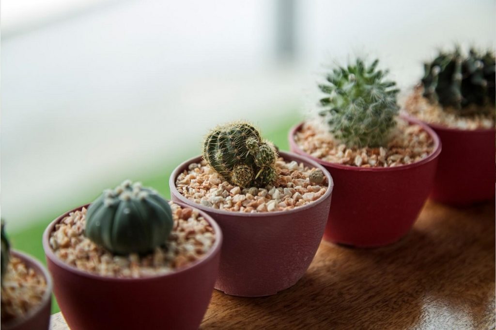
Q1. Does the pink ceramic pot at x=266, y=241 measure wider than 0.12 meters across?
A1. No.

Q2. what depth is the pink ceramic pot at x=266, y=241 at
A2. Around 0.443 meters.

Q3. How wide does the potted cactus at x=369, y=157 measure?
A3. Around 0.082 meters.

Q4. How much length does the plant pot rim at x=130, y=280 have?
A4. Around 0.076 meters.

